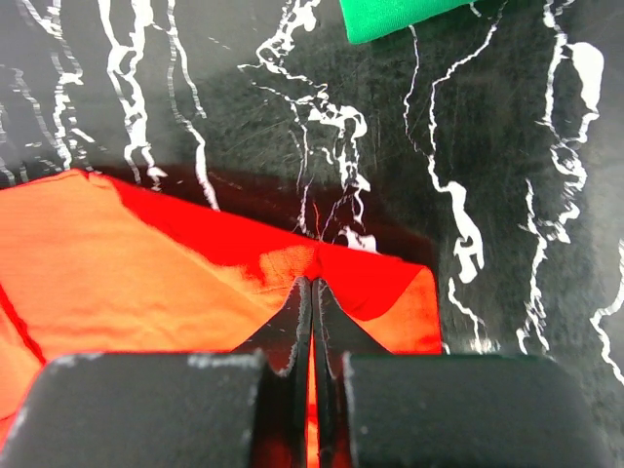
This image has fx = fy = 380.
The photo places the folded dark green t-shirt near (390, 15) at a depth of 5.9in.
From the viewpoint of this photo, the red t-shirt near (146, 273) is 10.8in away.
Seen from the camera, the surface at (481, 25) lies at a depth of 6.3in.
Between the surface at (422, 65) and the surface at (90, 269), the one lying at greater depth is the surface at (90, 269).
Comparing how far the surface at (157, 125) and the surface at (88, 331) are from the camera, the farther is the surface at (88, 331).
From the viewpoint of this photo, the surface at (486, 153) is 6.9in away.
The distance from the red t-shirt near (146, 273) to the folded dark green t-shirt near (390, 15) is 9.0in.
